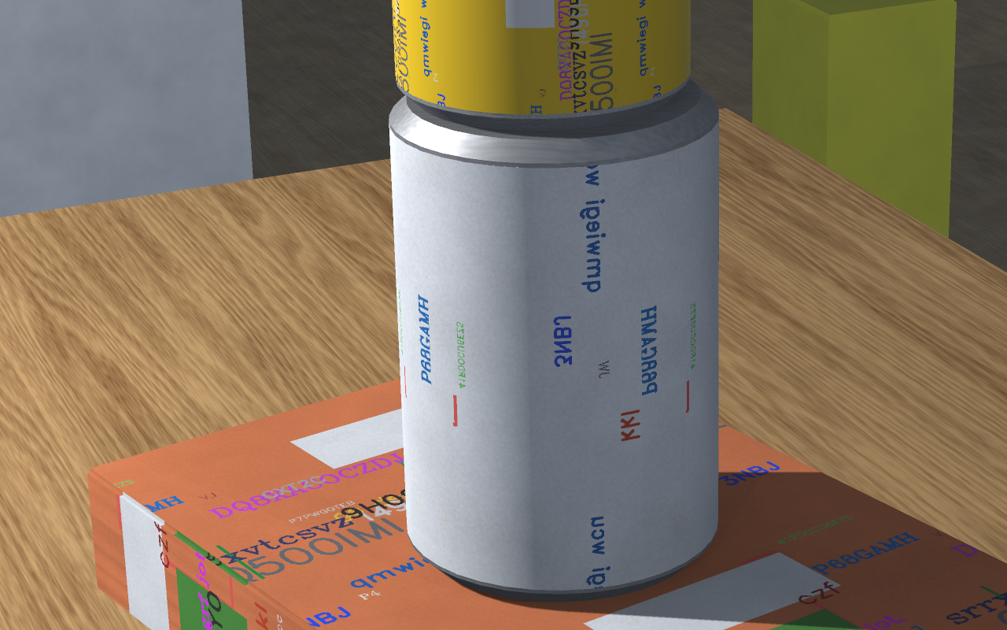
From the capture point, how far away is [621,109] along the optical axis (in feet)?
1.909

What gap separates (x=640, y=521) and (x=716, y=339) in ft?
0.150

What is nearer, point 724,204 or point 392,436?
point 392,436

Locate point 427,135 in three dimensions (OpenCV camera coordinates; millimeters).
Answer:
(-16, -39, 590)

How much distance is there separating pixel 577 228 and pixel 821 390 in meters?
0.249

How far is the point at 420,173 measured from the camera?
59.2 centimetres

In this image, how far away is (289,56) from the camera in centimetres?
402.4

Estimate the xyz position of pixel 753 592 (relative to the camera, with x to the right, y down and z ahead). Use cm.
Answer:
(5.7, 6.3, 61.9)

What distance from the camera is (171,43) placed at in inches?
86.37

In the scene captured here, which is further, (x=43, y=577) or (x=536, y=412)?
(x=43, y=577)

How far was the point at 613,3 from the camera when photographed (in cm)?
57.2

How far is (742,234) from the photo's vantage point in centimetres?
94.3

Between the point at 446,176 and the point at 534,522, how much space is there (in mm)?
81

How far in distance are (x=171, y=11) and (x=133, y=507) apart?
5.080 feet

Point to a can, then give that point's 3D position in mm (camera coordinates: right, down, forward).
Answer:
(559, 347), at (12, 7, 591)

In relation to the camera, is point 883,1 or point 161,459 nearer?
point 161,459

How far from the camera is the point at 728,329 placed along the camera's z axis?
2.825 feet

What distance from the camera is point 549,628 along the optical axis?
1.988 feet
